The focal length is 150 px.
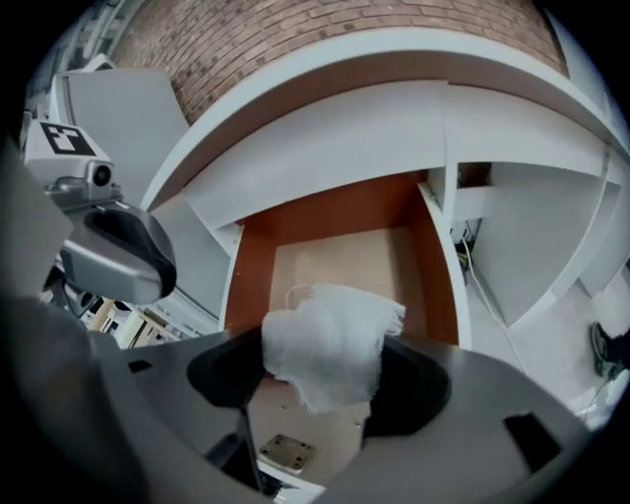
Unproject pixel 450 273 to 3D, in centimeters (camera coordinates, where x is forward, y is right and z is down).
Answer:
(11.4, 12.7, 2.0)

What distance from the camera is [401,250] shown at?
0.230 metres

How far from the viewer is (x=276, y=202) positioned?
0.516 feet

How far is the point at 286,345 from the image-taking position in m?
0.076

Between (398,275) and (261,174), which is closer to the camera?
(261,174)

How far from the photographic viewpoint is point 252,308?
24.0cm

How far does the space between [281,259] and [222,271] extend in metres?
0.466

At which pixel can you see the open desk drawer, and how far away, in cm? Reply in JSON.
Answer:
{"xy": [339, 259], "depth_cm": 26.5}

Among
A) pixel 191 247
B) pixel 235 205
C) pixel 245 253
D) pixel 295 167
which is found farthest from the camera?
pixel 191 247

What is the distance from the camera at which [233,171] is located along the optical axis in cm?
13.3

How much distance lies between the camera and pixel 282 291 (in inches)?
11.13

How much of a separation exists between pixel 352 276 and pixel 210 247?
601 mm

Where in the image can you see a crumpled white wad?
[330, 345]

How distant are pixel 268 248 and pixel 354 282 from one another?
0.604 feet

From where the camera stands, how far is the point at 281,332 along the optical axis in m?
0.080

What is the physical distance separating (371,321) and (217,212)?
21.8 cm

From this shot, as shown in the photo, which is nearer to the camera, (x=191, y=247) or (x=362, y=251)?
(x=362, y=251)

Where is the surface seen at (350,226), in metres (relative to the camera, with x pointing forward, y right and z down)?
(0.254, 0.058, -0.045)

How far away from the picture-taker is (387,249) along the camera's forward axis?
0.786ft
